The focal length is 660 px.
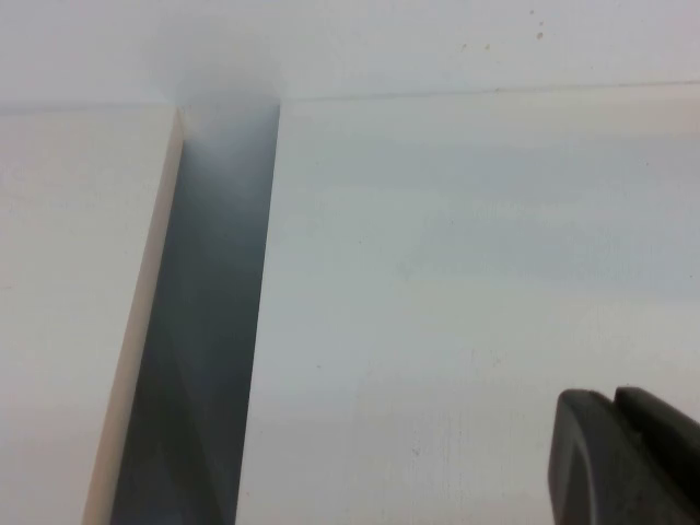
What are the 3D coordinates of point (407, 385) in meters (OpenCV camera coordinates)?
(0.030, 0.056, 0.320)

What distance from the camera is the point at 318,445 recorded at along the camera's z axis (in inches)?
11.68

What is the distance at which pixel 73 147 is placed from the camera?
52.4cm

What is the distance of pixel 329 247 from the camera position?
0.41m

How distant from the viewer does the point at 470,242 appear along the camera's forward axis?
1.321ft

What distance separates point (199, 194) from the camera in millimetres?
624

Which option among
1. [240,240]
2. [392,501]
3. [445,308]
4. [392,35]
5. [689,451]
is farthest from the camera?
[240,240]

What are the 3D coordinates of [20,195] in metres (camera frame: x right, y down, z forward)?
(-0.232, -0.054, 0.474)

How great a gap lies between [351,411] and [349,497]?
4.4 centimetres

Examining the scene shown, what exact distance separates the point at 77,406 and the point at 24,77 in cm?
35.2

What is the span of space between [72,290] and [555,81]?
1.328ft

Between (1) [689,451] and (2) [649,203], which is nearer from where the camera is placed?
(1) [689,451]

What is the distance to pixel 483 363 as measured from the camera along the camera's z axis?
1.073 feet

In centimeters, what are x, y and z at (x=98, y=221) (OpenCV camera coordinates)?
(-16.6, -3.3, 44.7)

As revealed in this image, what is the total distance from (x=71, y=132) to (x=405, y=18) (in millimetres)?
282

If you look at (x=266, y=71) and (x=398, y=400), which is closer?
(x=398, y=400)

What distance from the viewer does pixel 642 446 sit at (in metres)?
0.09

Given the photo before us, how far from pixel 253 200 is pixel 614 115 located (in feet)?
1.05

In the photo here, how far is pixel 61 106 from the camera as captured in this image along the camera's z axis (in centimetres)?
57.5

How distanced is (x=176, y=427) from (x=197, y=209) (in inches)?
10.56

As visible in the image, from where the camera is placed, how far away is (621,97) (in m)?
0.54

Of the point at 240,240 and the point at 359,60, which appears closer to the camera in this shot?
the point at 359,60

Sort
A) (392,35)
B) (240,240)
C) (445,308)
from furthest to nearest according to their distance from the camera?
(240,240) > (392,35) > (445,308)
